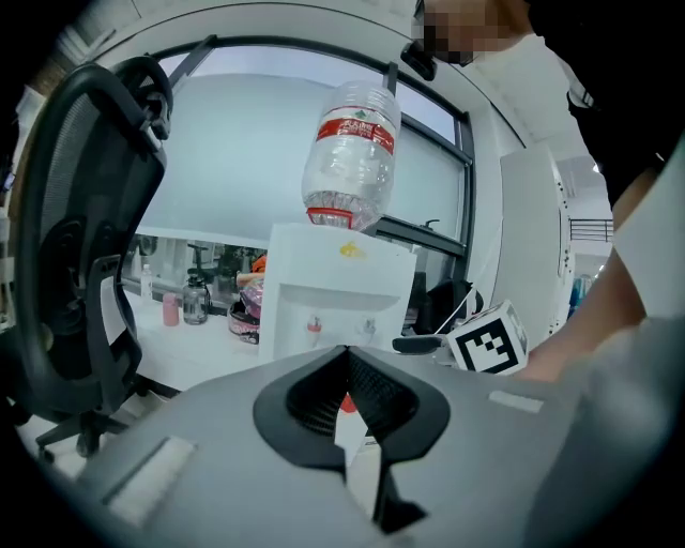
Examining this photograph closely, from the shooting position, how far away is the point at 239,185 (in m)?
0.730

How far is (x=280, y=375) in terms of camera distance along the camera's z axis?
0.232 feet

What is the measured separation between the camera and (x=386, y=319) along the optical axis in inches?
13.51

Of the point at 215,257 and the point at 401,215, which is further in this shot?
the point at 401,215

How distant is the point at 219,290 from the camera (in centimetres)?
84.4

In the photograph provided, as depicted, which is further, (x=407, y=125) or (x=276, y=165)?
(x=407, y=125)

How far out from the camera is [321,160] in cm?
31.5

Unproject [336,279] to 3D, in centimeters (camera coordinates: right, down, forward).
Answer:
(-1.3, 1.5, 27.8)

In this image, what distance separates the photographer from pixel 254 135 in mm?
695

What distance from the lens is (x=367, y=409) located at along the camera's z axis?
8.3 cm

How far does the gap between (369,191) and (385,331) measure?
0.315 meters

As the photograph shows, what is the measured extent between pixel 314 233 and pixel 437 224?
1.172m

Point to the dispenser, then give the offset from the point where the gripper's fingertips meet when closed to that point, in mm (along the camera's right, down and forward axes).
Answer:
[333, 289], offset (-27, -22, 169)

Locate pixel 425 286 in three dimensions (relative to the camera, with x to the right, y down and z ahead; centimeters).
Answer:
(65.0, 12.1, 121.4)

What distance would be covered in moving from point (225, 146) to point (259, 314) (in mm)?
952

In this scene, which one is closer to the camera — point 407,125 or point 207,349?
point 207,349

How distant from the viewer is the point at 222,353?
47.2 cm

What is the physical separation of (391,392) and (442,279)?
1.450 m
